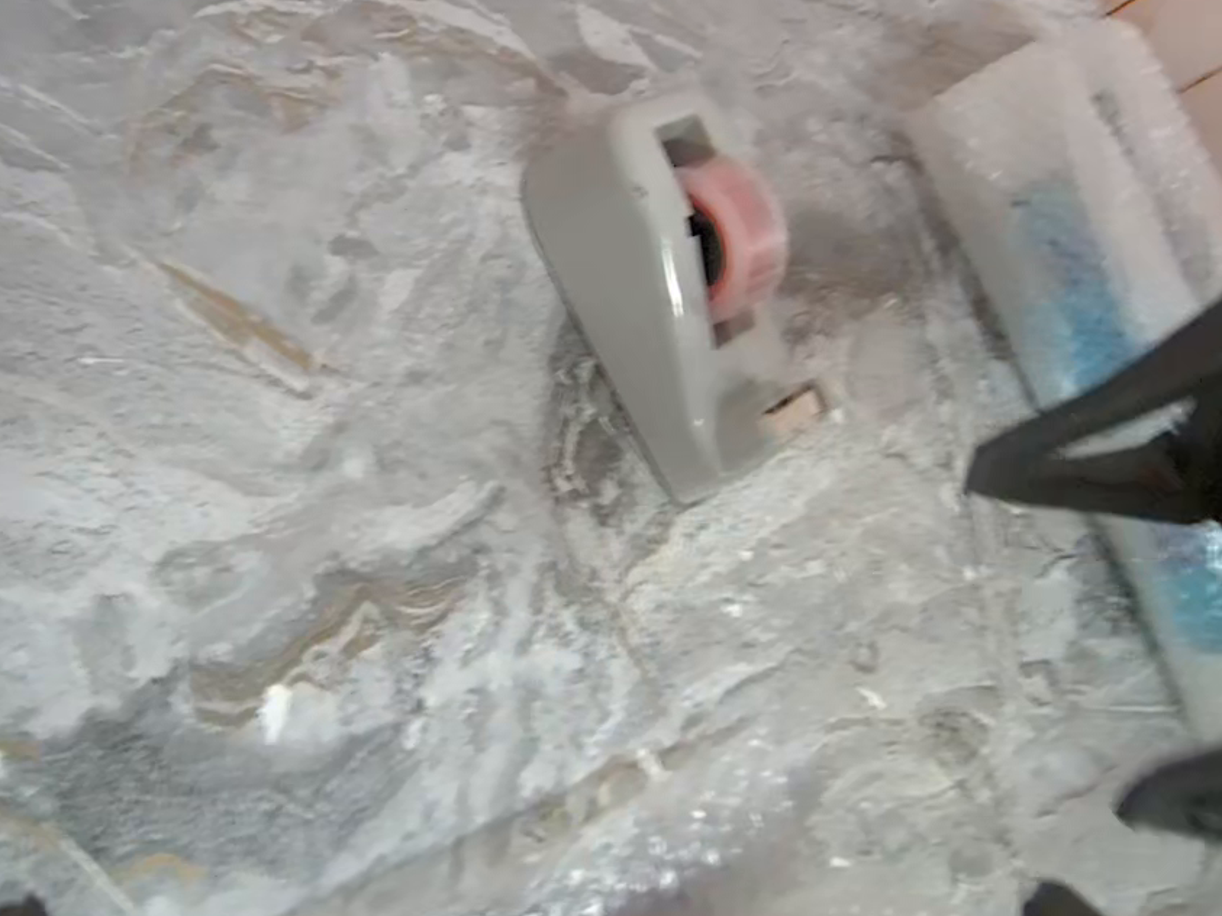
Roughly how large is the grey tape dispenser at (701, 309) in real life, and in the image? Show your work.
Physical size ~ 11.1 cm
Opposite edges: (596, 108), (773, 445)
Size in pixels = sqrt((773 - 596)**2 + (445 - 108)**2) = 381 px
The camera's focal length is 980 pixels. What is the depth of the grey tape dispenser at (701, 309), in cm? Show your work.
Distance from the camera = focal length * physical size / size in pixels = 980 * 11.1 / 381 = 28.6 cm
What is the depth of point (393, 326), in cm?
28.7
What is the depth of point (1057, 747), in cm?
39.1
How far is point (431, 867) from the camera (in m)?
0.25
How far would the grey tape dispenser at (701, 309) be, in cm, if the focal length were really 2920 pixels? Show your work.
Distance from the camera = focal length * physical size / size in pixels = 2920 * 11.1 / 381 = 85.1 cm
